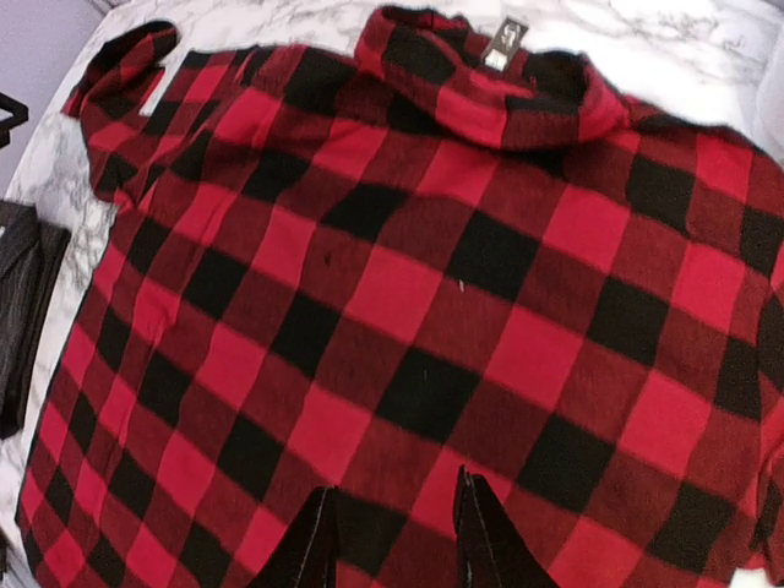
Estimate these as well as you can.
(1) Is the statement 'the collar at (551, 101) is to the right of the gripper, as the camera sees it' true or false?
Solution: true
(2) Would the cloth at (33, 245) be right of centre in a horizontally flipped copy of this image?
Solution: yes
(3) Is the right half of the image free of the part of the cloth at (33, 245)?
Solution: yes
